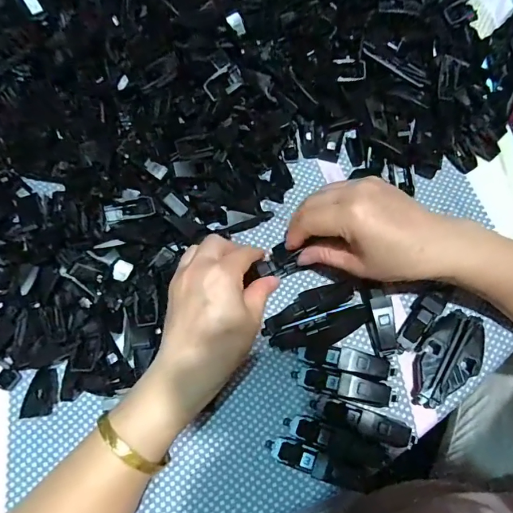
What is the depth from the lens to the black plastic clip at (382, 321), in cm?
32.3
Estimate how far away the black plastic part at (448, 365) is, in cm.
32.0
